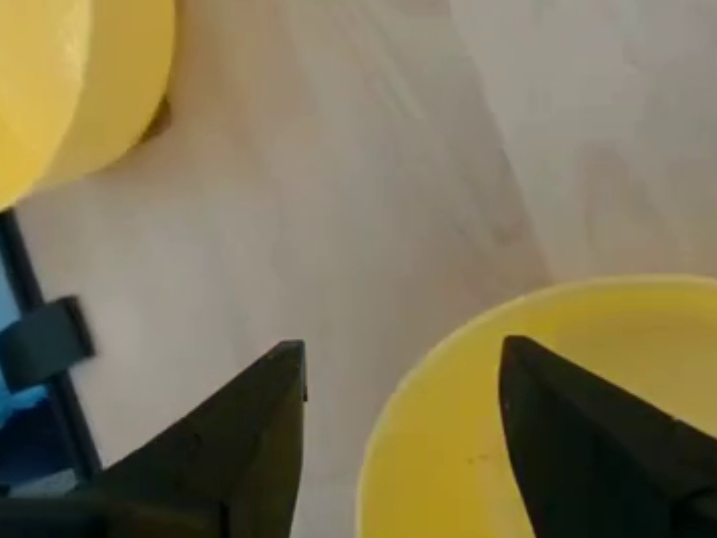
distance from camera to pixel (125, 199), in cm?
I'd say 23.0 centimetres.
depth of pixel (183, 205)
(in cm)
It's 21.8 centimetres away.
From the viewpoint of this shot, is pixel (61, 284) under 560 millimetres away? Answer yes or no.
Yes
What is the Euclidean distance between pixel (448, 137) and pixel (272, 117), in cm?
Approximately 5.7 centimetres.
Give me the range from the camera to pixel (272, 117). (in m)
I'd say 0.195 metres.
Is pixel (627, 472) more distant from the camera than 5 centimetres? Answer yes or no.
Yes
